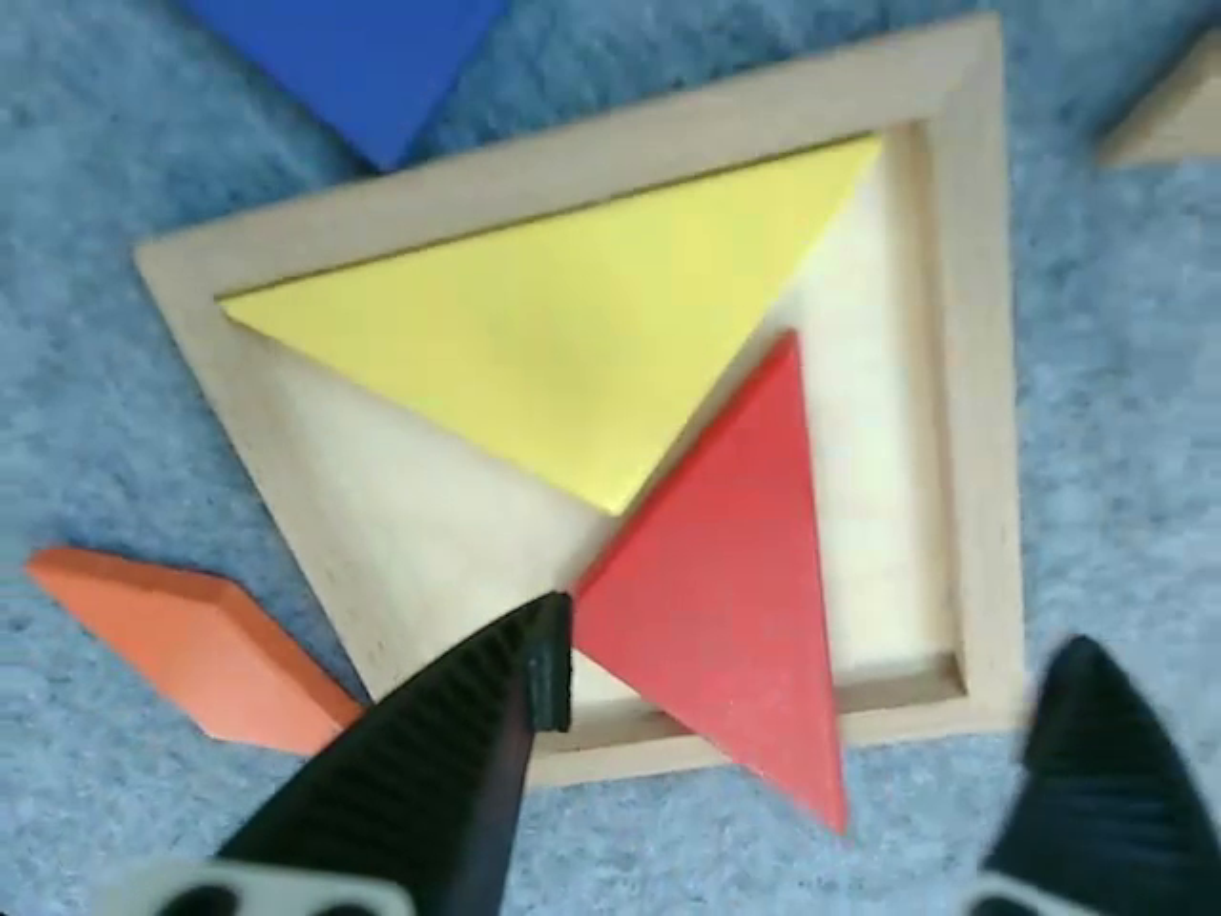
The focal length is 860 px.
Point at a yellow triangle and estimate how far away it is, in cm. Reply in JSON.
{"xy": [571, 344], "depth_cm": 12.7}
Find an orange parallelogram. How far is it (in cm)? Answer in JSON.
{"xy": [182, 640], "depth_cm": 16.7}
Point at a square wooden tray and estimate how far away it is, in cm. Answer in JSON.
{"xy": [970, 384], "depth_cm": 12.6}
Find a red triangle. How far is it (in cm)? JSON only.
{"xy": [735, 594], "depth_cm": 14.8}
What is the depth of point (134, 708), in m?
0.191
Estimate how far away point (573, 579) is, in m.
0.163
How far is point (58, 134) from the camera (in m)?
0.130
